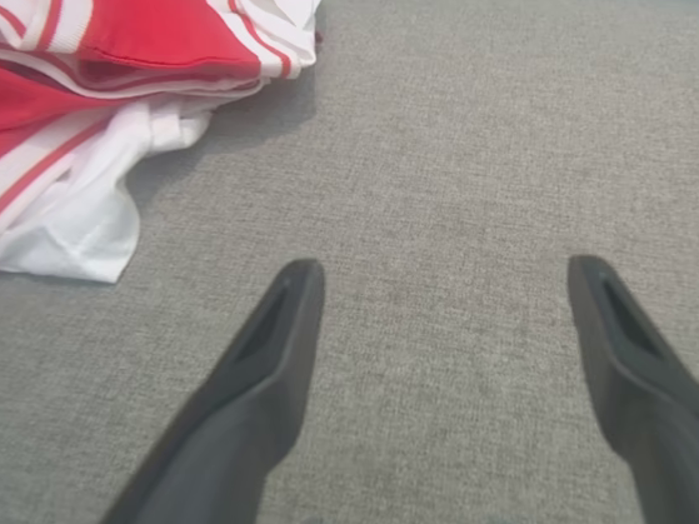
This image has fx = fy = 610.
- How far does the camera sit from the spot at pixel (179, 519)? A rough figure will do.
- 7 centimeters.
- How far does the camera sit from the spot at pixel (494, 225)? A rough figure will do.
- 22 centimeters.
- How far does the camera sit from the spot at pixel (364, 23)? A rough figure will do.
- 35 centimeters.
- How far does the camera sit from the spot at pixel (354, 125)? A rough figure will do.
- 27 centimeters.
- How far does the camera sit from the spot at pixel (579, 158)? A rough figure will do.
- 24 centimeters.
